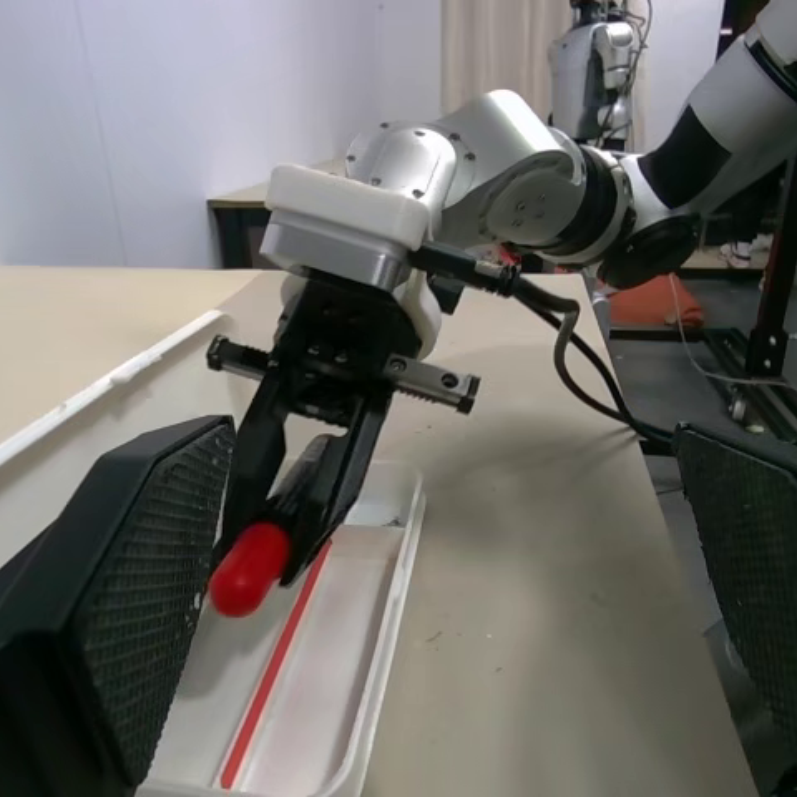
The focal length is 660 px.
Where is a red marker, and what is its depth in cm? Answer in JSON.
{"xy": [248, 575], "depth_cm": 20.8}
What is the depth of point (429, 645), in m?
0.268
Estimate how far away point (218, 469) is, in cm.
9.7
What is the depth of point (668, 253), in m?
0.392
